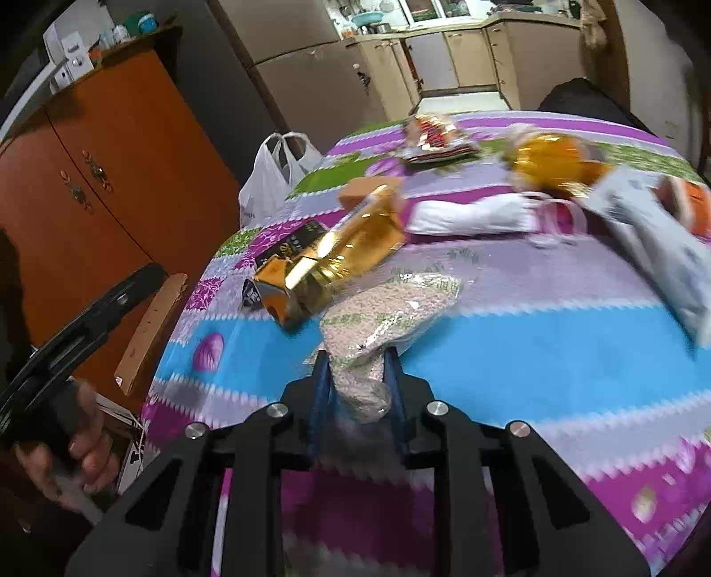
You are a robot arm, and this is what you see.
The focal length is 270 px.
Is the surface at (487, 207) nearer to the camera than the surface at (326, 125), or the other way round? The nearer one is the surface at (487, 207).
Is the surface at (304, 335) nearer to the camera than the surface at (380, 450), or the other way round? The nearer one is the surface at (380, 450).
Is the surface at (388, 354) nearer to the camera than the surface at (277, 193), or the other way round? The nearer one is the surface at (388, 354).
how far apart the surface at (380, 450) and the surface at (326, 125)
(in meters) About 0.967 metres, straight-line.
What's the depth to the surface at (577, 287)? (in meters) Its depth is about 0.122 metres.
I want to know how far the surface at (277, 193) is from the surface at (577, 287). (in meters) 0.620 metres or so.
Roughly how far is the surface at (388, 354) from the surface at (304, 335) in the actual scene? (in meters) They're about 0.078 metres apart.
